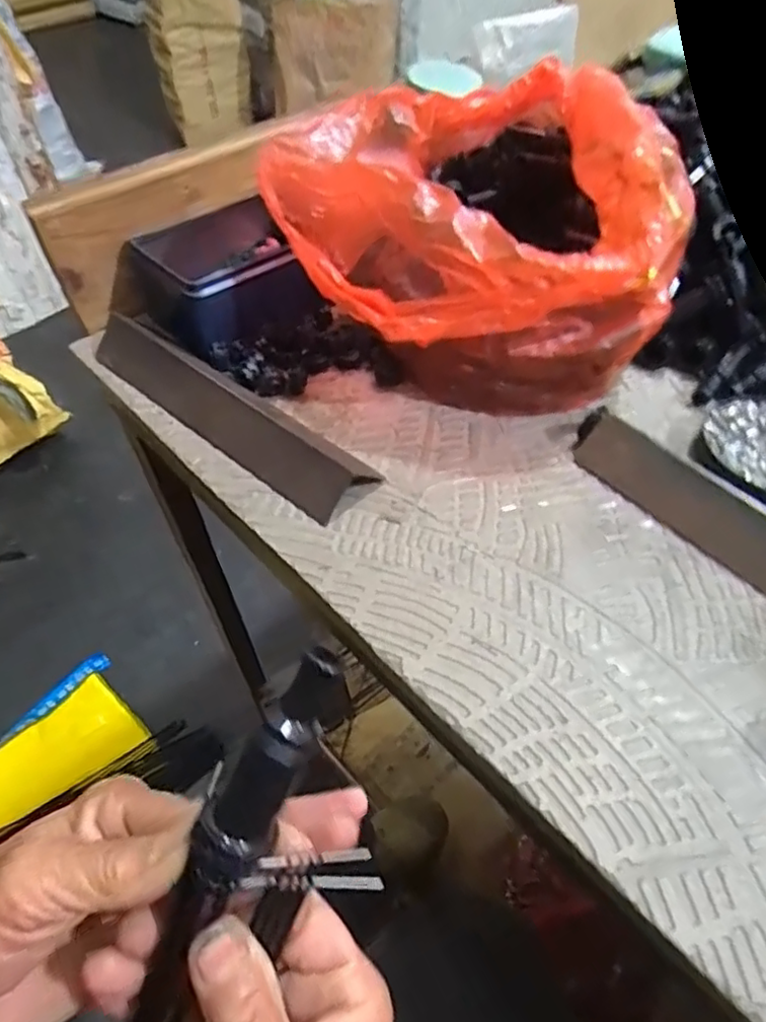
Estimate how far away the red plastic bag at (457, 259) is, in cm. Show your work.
Edges: (265, 203), (696, 203)
True span ~ 29.9 cm
Apparent span = 696 - 265 = 431 px
Focal length ~ 630 px
Depth = focal length * true span / apparent span = 630 * 29.9 / 431 = 43.7 cm
